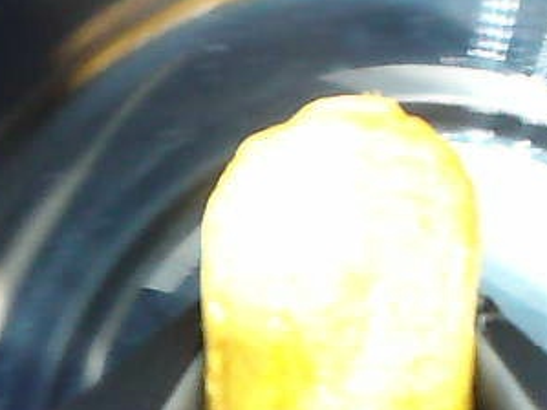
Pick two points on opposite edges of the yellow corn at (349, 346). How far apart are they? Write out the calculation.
Real size ≈ 3.2 cm
Edges: (205, 342), (472, 351)
Size in the image = sqrt((472 - 205)^2 + (351 - 342)^2) = 267 px
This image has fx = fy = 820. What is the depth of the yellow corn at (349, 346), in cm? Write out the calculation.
Distance = focal length * real size / size in the image = 820 * 3.2 / 267 = 9.8 cm
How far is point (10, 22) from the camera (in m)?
0.115
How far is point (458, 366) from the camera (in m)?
0.098
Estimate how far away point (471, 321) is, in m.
0.101
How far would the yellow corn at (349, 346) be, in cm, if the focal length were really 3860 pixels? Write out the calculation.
Distance = focal length * real size / size in the image = 3860 * 3.2 / 267 = 46.3 cm
